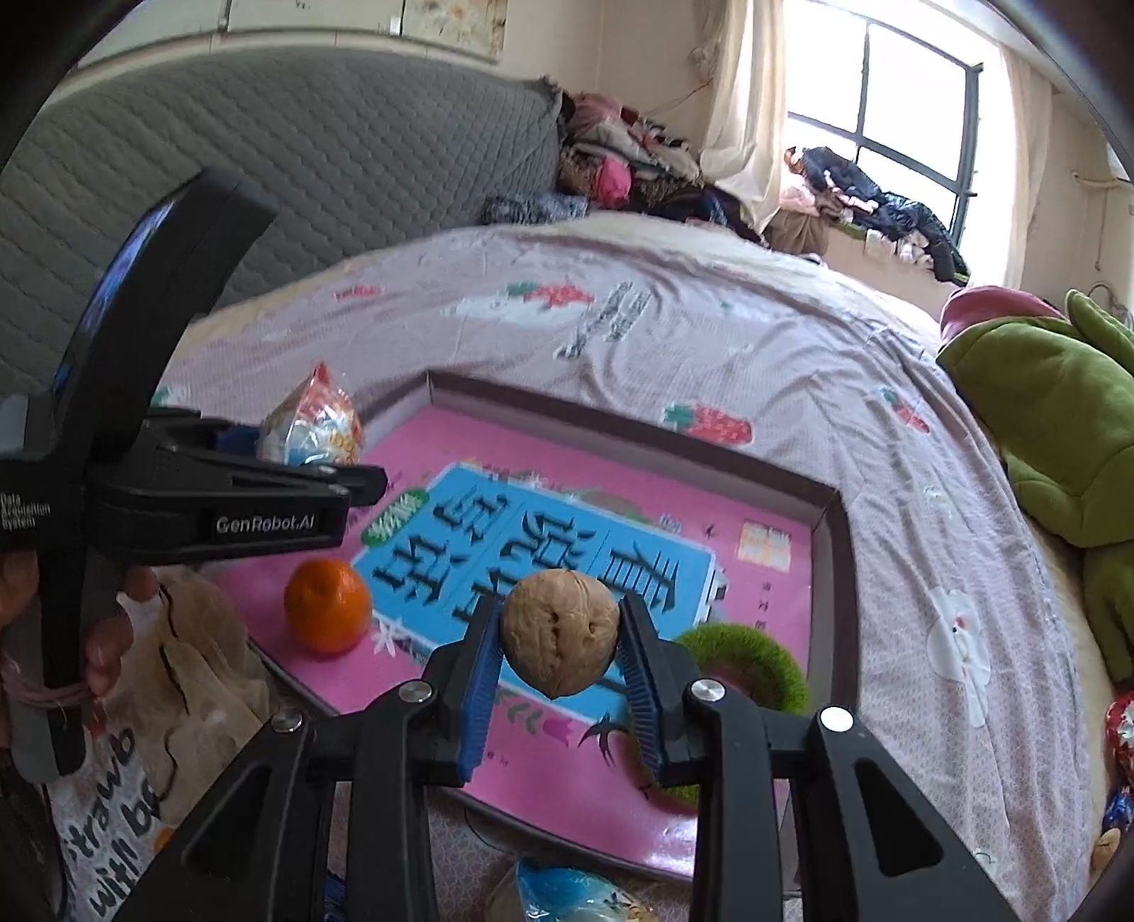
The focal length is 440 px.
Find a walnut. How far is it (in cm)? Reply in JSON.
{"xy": [560, 615], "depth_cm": 10.4}
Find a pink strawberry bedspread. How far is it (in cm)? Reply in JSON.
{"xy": [770, 357], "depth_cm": 42.2}
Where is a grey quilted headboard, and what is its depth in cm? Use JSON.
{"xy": [375, 148], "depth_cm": 67.5}
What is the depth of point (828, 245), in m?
1.852
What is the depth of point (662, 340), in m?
0.428
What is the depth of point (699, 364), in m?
0.395
